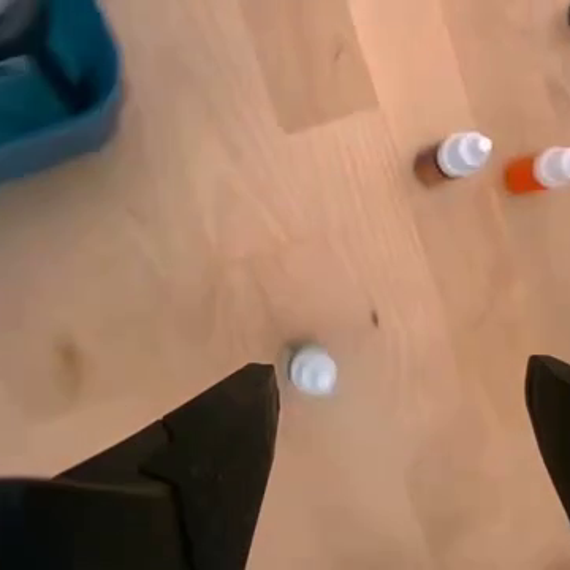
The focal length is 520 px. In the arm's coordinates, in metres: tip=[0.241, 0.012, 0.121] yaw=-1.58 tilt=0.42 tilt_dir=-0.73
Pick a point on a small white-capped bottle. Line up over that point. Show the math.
Small white-capped bottle: at (311, 369)
Where the gripper would land: (300, 318)
Offset right in the image ≈ -0.001 m
Offset up in the image ≈ -0.018 m
Image right, in the arm's axes = (cos(yaw), sin(yaw)) = (cos(-1.58), sin(-1.58)) = (-0.009, -1.000)
Image up, in the arm's axes = (-sin(yaw), cos(yaw)) = (1.000, -0.009)
Move = offset right · image right + offset up · image up = -0.001 · (-0.009, -1.000) + (-0.018) · (1.000, -0.009) = (-0.018, 0.001) m
Goal = tip + move = (0.241, 0.012) + (-0.018, 0.001) = (0.223, 0.013) m
Distance to move = √((-0.018)² + 0.001²) = 0.018 m
Lined up before moving (within 0.02 m)? 0.018 < 0.02, so yes
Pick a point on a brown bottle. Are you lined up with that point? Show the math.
Brown bottle: at (456, 155)
Where the gripper would land: (300, 318)
Offset right in the image ≈ 0.059 m
Offset up in the image ≈ 0.070 m
Image right, in the arm's axes = (cos(yaw), sin(yaw)) = (cos(-1.58), sin(-1.58)) = (-0.009, -1.000)
Image up, in the arm's axes = (-sin(yaw), cos(yaw)) = (1.000, -0.009)
Move = offset right · image right + offset up · image up = 0.059 · (-0.009, -1.000) + 0.070 · (1.000, -0.009) = (0.069, -0.060) m
Goal = tip + move = (0.241, 0.012) + (0.069, -0.060) = (0.310, -0.048) m
Distance to move = √(0.069² + (-0.060)²) = 0.091 m
Lined up (within 0.02 m)? 0.091 ≥ 0.02, so no
